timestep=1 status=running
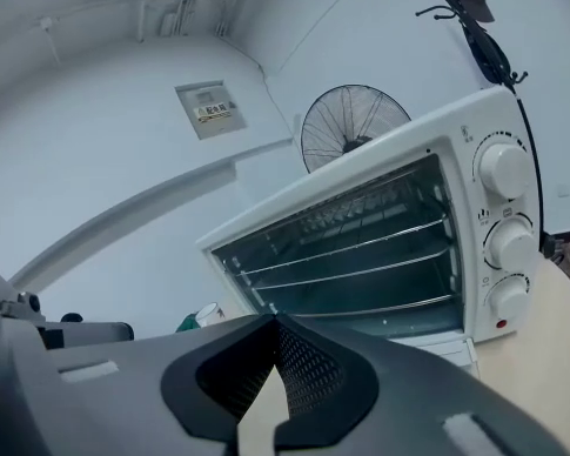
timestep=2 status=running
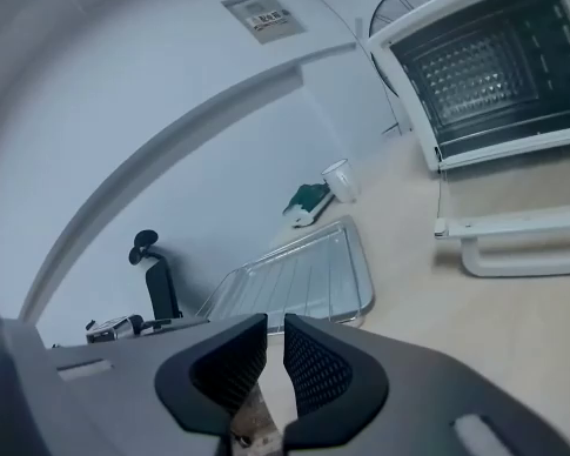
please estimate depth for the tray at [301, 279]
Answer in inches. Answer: Looks like 12 in.
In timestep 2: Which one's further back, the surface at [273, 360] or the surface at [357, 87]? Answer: The surface at [357, 87].
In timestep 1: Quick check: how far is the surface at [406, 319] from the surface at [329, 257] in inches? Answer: Around 6 in, point to point.
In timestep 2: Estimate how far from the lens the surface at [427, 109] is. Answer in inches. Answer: Maybe 9 in.
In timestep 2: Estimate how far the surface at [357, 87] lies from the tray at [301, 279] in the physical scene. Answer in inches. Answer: ~61 in
